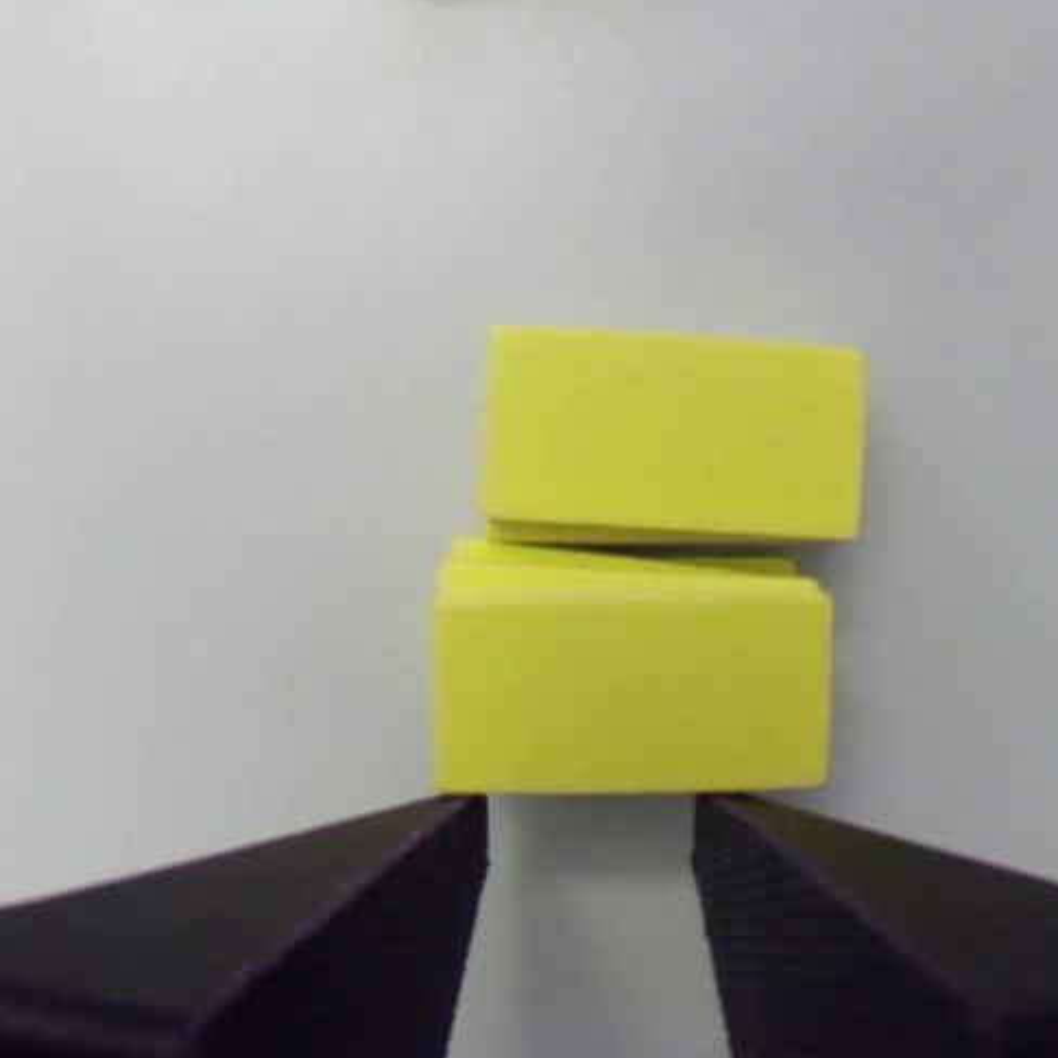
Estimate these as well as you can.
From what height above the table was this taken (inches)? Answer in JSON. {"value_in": 4.8}
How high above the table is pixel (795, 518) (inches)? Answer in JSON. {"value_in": 0.7}
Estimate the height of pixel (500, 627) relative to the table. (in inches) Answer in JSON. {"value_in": 0.6}
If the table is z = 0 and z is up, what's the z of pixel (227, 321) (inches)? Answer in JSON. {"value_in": 0.0}
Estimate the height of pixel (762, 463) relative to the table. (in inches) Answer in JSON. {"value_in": 0.6}
